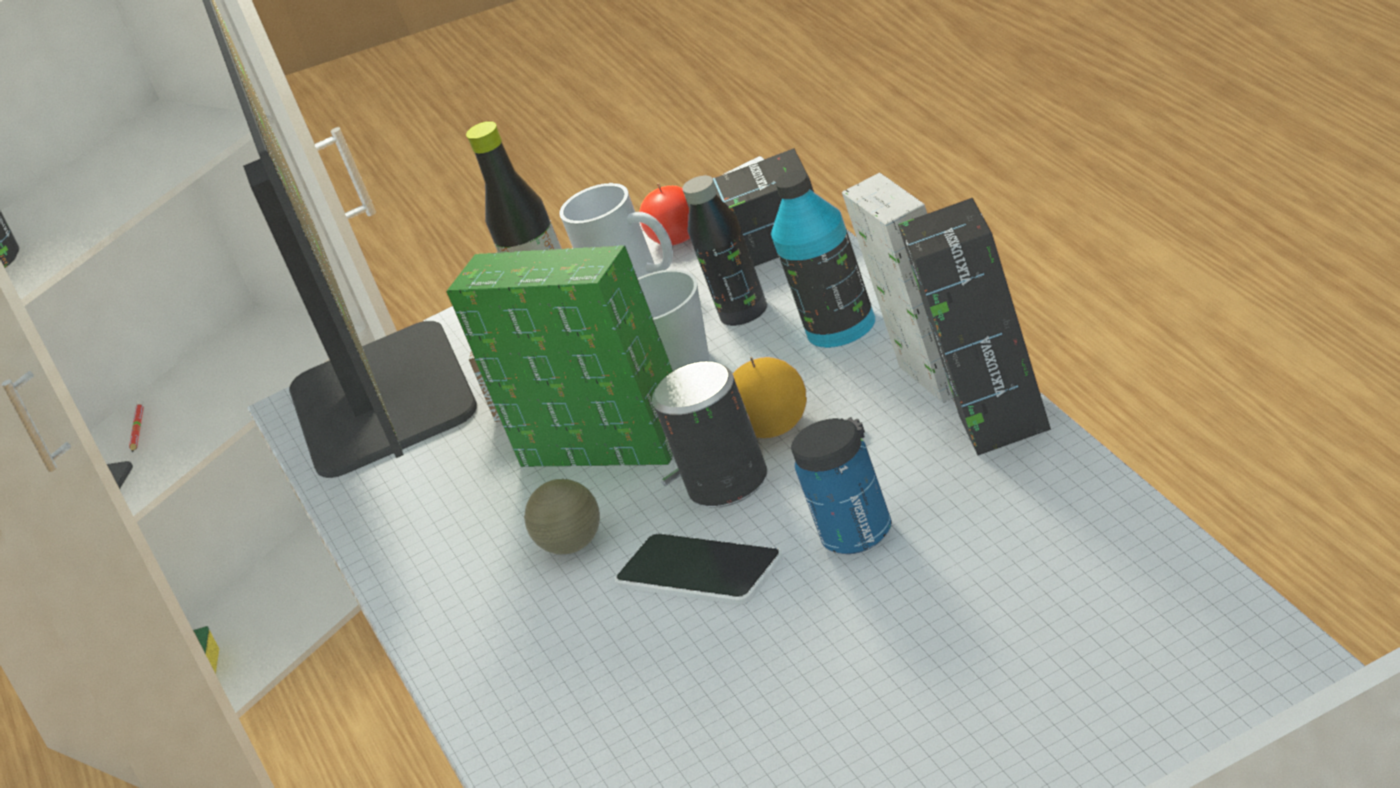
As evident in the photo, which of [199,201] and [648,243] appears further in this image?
[199,201]

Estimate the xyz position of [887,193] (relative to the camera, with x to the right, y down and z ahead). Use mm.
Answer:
(163, -174, 2423)

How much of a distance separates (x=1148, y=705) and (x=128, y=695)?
5.274 feet

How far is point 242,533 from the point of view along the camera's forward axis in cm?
380.2

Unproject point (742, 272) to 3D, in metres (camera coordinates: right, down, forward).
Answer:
(0.041, -0.116, 2.676)

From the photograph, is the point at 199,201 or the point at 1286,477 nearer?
the point at 1286,477

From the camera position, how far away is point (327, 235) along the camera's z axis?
11.564ft

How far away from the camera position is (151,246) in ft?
11.88

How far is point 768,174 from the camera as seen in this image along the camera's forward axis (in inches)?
109.55

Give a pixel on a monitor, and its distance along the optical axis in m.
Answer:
[396,360], 2.837 m

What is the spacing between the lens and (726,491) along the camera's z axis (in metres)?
2.44

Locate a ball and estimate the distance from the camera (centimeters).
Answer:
[562,516], 242.3 centimeters

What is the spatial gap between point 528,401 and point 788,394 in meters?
0.25

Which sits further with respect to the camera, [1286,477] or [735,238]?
[1286,477]

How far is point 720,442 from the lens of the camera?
94.97 inches

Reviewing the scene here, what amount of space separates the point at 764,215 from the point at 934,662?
2.321 ft

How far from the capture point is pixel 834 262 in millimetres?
2569

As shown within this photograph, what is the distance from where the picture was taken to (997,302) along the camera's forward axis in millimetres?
2322

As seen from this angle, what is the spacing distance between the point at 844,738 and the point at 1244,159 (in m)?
1.98
